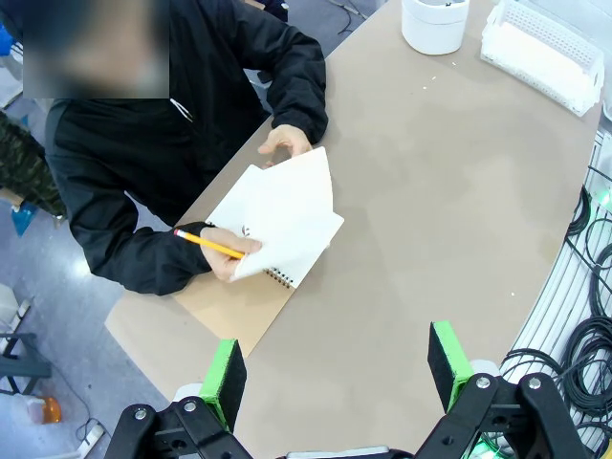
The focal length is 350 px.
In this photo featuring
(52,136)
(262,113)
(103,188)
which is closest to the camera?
(52,136)

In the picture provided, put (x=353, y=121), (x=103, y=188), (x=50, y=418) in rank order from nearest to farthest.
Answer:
(x=103, y=188) < (x=353, y=121) < (x=50, y=418)

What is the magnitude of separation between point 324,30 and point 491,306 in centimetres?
202.3

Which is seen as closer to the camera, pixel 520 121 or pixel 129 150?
pixel 129 150

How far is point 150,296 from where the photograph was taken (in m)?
0.589

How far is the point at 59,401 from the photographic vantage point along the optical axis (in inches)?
57.57

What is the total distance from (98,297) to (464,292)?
1.763 meters

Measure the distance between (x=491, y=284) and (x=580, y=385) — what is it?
1.177 ft

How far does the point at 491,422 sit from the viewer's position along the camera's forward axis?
82mm

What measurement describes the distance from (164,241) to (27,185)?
1560 mm

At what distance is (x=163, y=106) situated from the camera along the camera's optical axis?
1.734 feet

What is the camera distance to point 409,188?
56.9 centimetres

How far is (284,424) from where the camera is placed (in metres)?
0.486

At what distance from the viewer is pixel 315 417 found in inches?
18.99

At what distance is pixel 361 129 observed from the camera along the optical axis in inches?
24.39

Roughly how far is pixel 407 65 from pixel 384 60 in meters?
0.050

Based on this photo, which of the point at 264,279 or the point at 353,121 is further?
the point at 353,121

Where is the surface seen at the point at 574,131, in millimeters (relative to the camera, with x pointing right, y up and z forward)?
(563, 216, 545)

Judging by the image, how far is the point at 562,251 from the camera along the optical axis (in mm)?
614

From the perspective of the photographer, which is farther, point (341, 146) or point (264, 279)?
point (341, 146)

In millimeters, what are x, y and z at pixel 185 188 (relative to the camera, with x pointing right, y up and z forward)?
(-243, 93, 672)

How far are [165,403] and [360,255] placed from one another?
4.393 ft

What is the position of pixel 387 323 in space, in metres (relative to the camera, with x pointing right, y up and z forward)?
(0.126, -0.137, 0.509)
